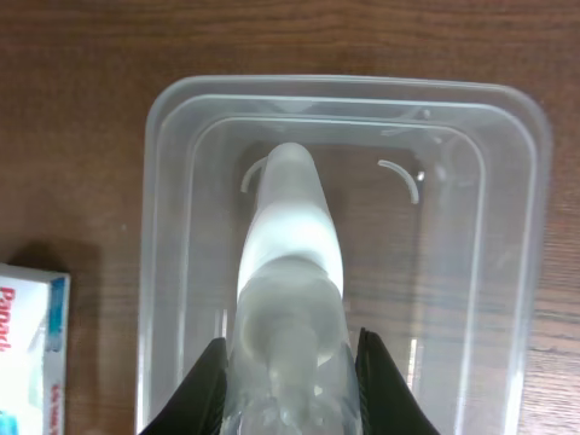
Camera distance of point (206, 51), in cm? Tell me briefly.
Close to 23.0 cm.

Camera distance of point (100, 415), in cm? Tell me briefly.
Close to 25.6 cm.

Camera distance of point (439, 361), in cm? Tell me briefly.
Close to 23.5 cm.

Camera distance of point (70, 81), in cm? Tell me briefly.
Close to 23.8 cm.

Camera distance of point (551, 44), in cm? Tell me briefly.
Close to 21.6 cm.

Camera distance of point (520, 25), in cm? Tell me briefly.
Close to 21.7 cm.

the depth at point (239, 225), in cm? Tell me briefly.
It's roughly 23.7 cm from the lens.

